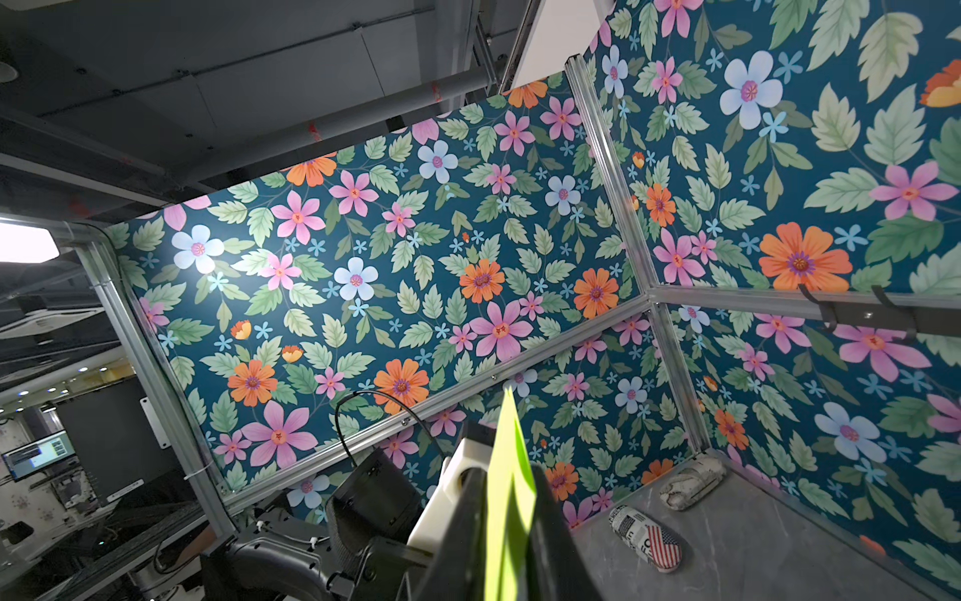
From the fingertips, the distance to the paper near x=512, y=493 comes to 0.017 meters.
